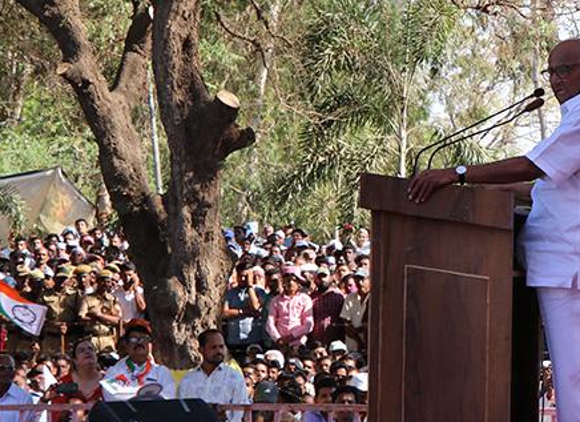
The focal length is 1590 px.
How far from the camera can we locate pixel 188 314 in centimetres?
1346

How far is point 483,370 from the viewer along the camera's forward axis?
5.02 meters

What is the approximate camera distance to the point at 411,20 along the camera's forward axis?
20566 mm

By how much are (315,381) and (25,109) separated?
28.4 meters

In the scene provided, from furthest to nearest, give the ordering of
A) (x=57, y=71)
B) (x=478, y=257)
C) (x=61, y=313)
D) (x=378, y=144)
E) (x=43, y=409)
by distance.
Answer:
(x=378, y=144) → (x=61, y=313) → (x=57, y=71) → (x=43, y=409) → (x=478, y=257)

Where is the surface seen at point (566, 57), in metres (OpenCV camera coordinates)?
(0.91, -0.50, 5.23)

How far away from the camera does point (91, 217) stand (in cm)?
2973

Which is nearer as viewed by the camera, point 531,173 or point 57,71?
point 531,173

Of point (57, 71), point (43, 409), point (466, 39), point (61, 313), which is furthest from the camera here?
point (466, 39)

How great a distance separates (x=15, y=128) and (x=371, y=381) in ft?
104

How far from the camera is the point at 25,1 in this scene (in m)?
13.7

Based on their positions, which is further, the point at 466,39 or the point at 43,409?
the point at 466,39

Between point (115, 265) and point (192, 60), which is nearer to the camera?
point (192, 60)

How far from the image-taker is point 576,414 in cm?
508

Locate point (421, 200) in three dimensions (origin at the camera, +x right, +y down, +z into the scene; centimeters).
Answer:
(41, -3, 504)

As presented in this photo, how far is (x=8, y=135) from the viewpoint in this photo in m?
35.6

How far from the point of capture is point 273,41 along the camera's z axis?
17709mm

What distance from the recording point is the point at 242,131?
44.0ft

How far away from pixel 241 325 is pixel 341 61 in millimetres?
5832

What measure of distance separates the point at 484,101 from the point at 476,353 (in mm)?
24620

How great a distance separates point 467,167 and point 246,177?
26.7 meters

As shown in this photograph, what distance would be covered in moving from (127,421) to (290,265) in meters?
11.8

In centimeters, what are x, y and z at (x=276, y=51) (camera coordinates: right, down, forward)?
(-16, -182, 1821)
